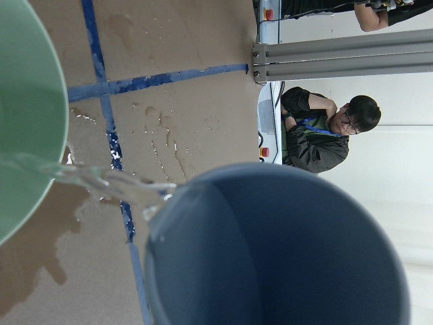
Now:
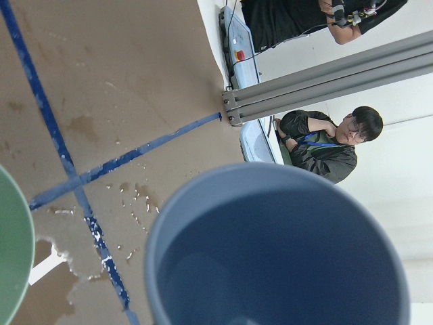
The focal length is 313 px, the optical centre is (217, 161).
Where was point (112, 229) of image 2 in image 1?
[131, 153]
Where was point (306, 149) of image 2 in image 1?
[303, 132]
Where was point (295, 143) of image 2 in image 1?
[294, 123]
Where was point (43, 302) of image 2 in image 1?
[51, 212]
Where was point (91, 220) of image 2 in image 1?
[112, 136]
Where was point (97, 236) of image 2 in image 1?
[116, 156]
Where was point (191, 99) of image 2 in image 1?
[225, 40]
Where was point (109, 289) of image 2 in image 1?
[118, 216]
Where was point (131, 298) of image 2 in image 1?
[136, 231]
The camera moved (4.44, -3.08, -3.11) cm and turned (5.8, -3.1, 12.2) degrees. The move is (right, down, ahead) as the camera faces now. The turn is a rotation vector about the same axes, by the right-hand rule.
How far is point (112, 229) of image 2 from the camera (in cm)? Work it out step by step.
Same point in image 1: (131, 153)
Lens distortion: small
With the camera's turn undone = (131, 153) rotated by (-5.8, 3.1, -12.2) degrees = (152, 201)
Parallax in x = 152 - 112 = 40 px
Pixels from centre = 152 - 217 = -65 px
Depth = (focal length * move right - pixels from centre * move ahead) / parallax = (313 * 4.44 - (-65) * (-3.11)) / 40 = (1389.72 - 202.15) / 40 = 1187.57 / 40 = 29.7 cm
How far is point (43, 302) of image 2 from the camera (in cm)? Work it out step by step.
Same point in image 1: (51, 212)
Lens distortion: small
With the camera's turn undone = (51, 212) rotated by (-5.8, 3.1, -12.2) degrees = (86, 276)
Parallax in x = 86 - 43 = 43 px
Pixels from centre = 86 - 217 = -131 px
Depth = (focal length * move right - pixels from centre * move ahead) / parallax = (313 * 4.44 - (-131) * (-3.11)) / 43 = (1389.72 - 407.41) / 43 = 982.31 / 43 = 22.8 cm
